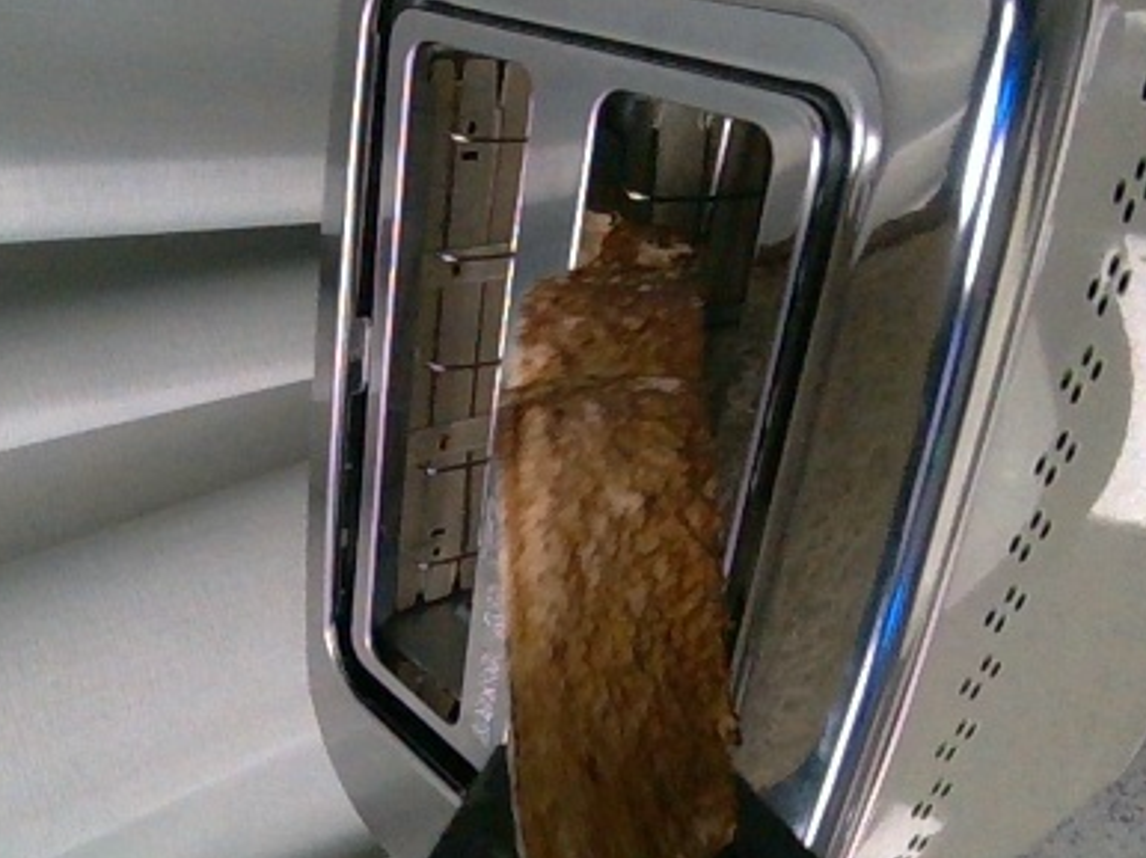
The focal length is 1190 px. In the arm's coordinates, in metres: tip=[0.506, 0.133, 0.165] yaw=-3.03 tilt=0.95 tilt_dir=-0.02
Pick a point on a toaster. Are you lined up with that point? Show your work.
Toaster: pixel (1013, 93)
Spot straight below the gripper: (1065, 553)
Error right in the picture ≈ -0.020 m
Error up in the picture ≈ 0.051 m
Picture right, in the arm's axes = (cos(yaw), sin(yaw)) = (cos(-3.03), sin(-3.03)) = (-0.994, -0.111)
Picture up, in the arm's axes = (-sin(yaw), cos(yaw)) = (0.111, -0.994)
Move = error right × picture right + error up × picture up = -0.020 × (-0.994, -0.111) + 0.051 × (0.111, -0.994) = (0.026, -0.048) m
Goal = tip + move = (0.506, 0.133) + (0.026, -0.048) = (0.532, 0.085) m
Distance to move = √(0.026² + (-0.048)²) = 0.055 m
Lined up (within 0.02 m)? 0.055 ≥ 0.02, so no
